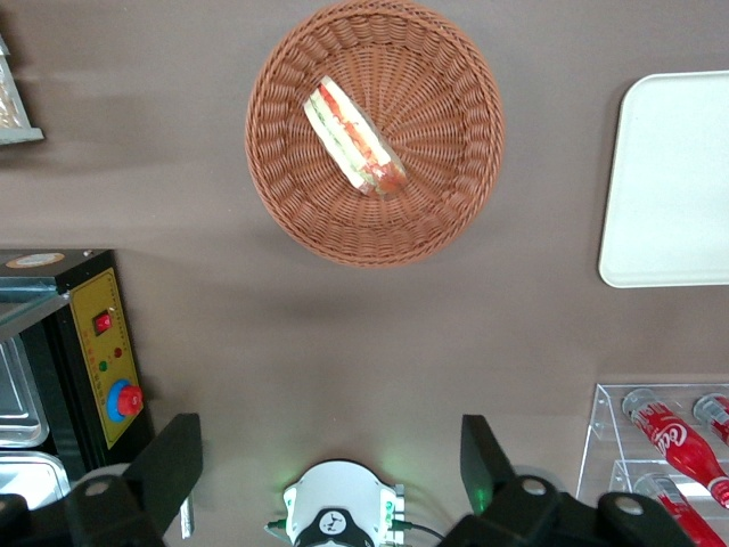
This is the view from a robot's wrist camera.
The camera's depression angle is 71°.
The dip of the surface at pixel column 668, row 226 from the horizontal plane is 0°.
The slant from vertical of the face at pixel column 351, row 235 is 39°.
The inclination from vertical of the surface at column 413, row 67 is 84°.
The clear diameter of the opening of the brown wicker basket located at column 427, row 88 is 10.8 inches.
